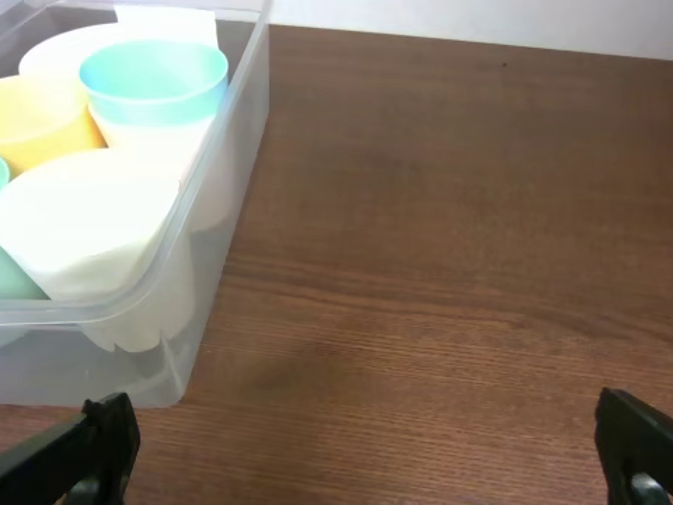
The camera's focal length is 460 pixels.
the yellow bowl at (18, 117) alignment move from the tool axis (cm) ... left by 20.4; up by 3.2
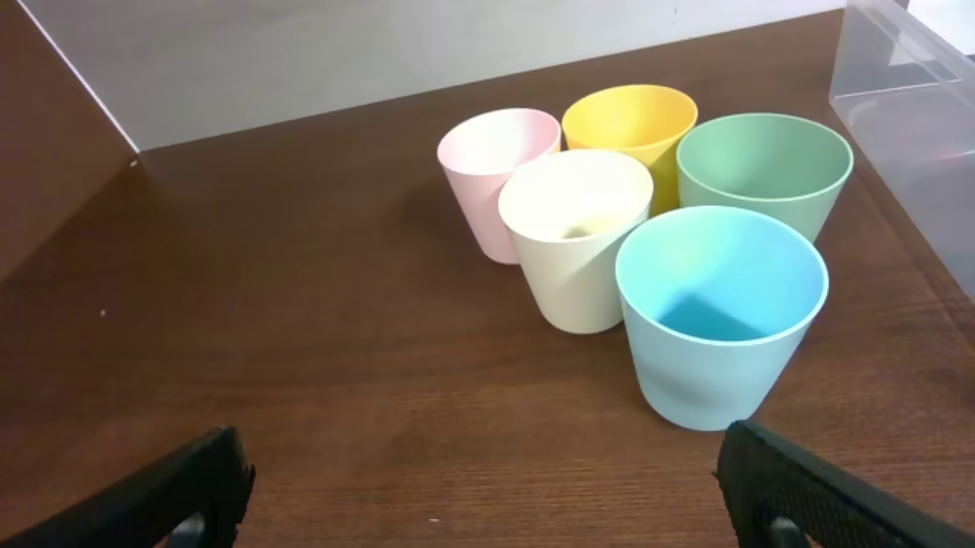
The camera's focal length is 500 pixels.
the container at (902, 90) alignment move from the tool axis (cm) ... right by 24.8; up by 4.2
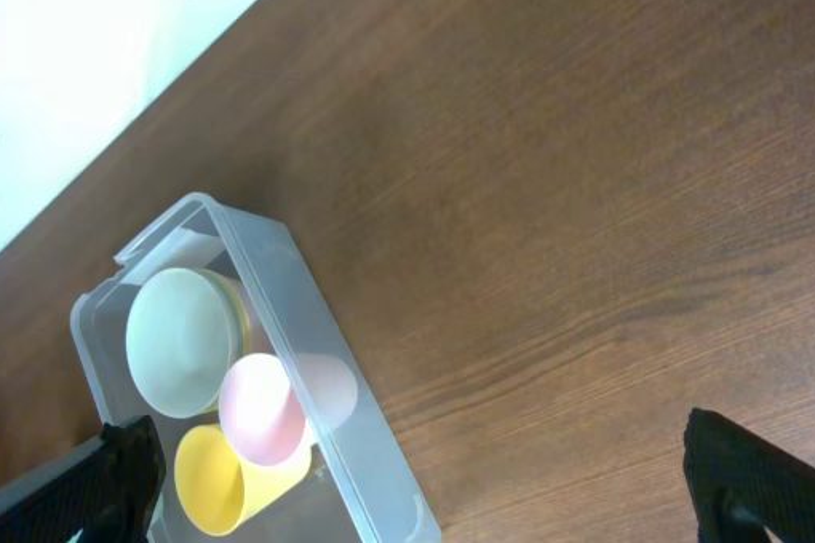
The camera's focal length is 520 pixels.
the container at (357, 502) alignment move from the tool axis (cm) ... left by 3.4; down by 19.7
